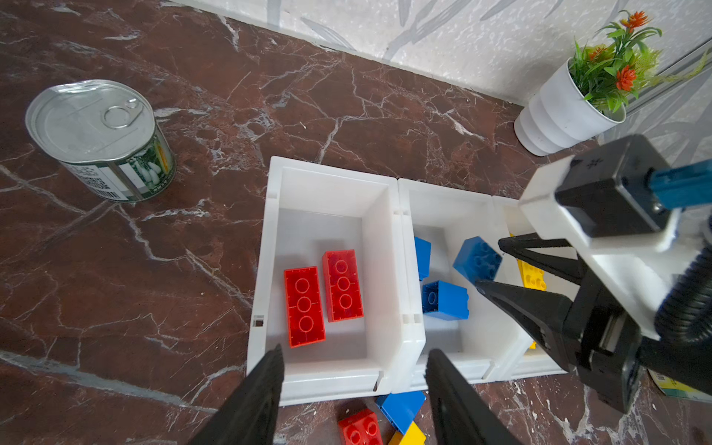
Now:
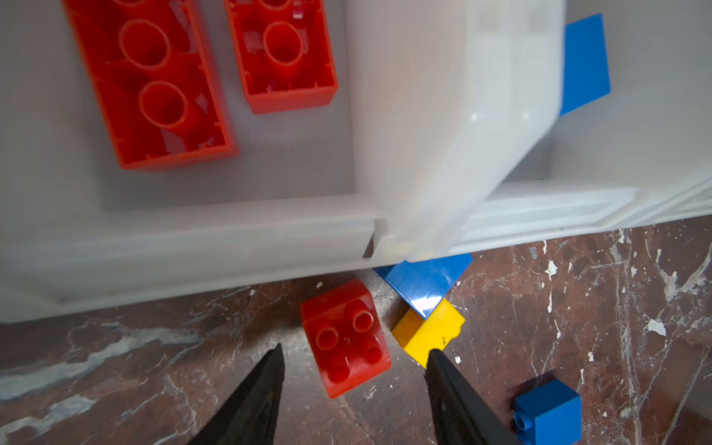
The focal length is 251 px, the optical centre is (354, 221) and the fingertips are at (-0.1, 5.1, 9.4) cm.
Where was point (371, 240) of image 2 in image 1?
[376, 381]
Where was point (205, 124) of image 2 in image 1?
[318, 330]
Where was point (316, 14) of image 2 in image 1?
[356, 291]
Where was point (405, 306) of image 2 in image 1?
[393, 428]
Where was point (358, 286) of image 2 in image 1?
[368, 411]
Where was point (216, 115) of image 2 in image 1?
[322, 327]
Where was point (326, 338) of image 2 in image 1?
[354, 438]
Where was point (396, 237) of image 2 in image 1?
[386, 379]
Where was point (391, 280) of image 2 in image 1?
[384, 408]
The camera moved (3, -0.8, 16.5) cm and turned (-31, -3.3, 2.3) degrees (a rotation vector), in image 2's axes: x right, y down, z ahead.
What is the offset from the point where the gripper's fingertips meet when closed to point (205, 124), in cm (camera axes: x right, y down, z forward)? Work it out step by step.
Same point in image 1: (318, 330)
Lens distortion: small
Without the rotation = (318, 330) rotated by (31, 3.3, -2.3) degrees = (337, 189)
Disparity in x = 337 - 205 = 132 px
Pixels from centre = 337 - 354 = -17 px
Depth = (focal length · move right - pixels from centre · move ahead) / disparity = (251 · 3 - (-17) · 16.5) / 132 = (753 - (-280.5)) / 132 = 1033.5 / 132 = 7.8 cm
Right of the camera ≈ -4.6 cm
Down from the camera ≈ -2.8 cm
Offset = (right, down, depth) - fingertips = (-4.6, -2.8, 7.8) - (-0.1, 5.1, 9.4) = (-4.5, -7.9, -1.6) cm
If I closed now, would that point be between the fingertips? no
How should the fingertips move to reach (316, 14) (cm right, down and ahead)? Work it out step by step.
Same point in image 1: (356, 291)
Lens distortion: small, but non-square pixels can throw off triangulation
Depth ≈ 8.5 cm
Right of the camera ≈ -1.3 cm
Down from the camera ≈ -6.6 cm
Offset = (right, down, depth) - fingertips = (-1.3, -6.6, 8.5) - (-0.1, 5.1, 9.4) = (-1.2, -11.7, -0.9) cm
If I closed now, would that point be between the fingertips? no
